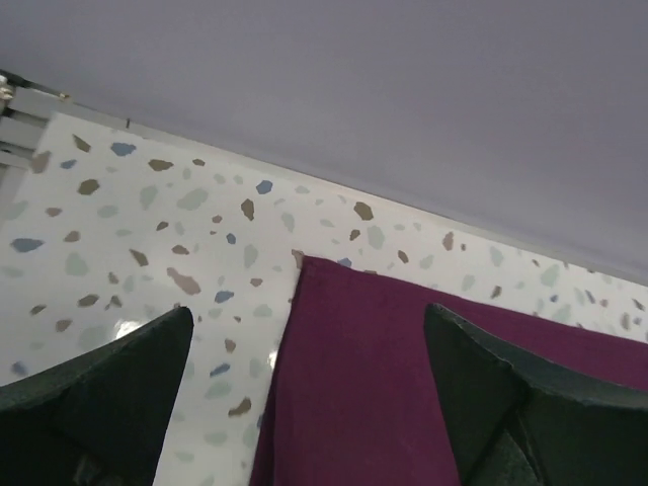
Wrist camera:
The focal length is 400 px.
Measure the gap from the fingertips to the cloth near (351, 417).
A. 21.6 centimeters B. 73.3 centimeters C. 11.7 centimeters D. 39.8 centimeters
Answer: A
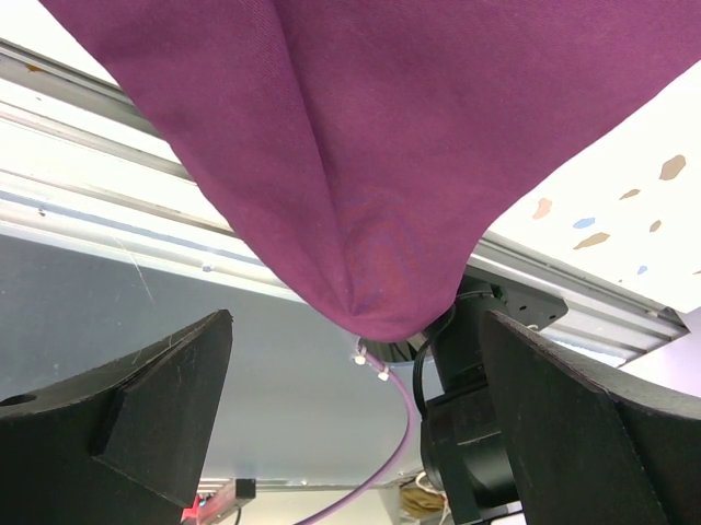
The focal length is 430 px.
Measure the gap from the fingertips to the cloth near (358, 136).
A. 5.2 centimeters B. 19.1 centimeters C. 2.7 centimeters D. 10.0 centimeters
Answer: D
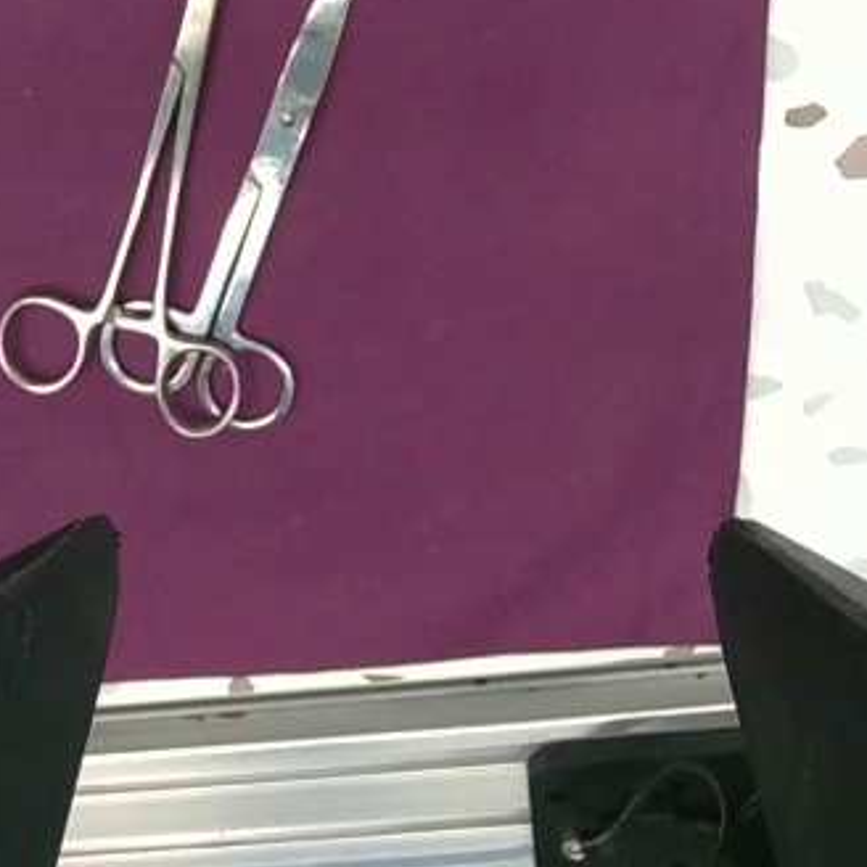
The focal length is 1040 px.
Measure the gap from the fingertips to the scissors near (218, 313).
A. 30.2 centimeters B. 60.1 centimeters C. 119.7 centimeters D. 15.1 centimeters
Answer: D
